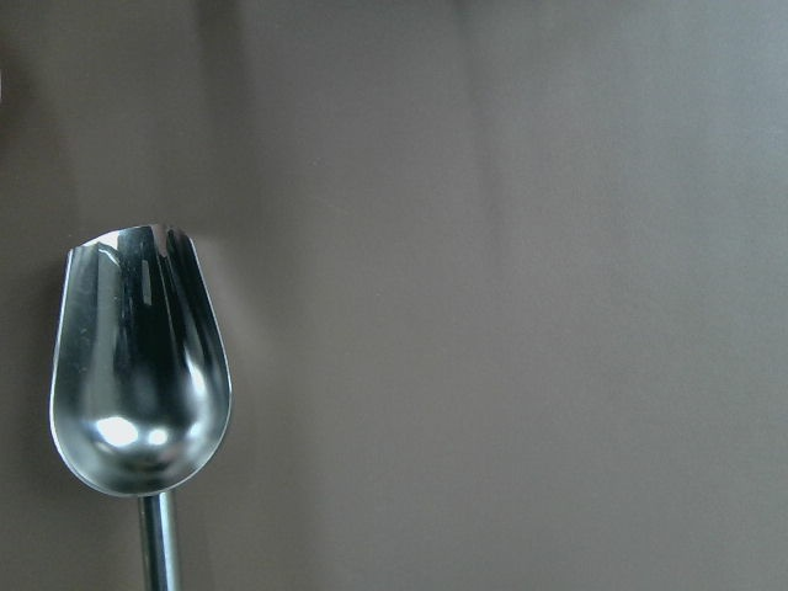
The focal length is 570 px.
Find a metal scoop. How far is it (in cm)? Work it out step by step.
Location: (140, 399)
Edges: (51, 408), (229, 408)
Span in pixels = 229 - 51 = 178 px
True span ≈ 9.2 cm
Depth = focal length · true span / span in pixels = 570 · 9.2 / 178 = 29.5 cm
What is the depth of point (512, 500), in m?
0.344
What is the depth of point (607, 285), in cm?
33.7
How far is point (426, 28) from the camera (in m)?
0.327
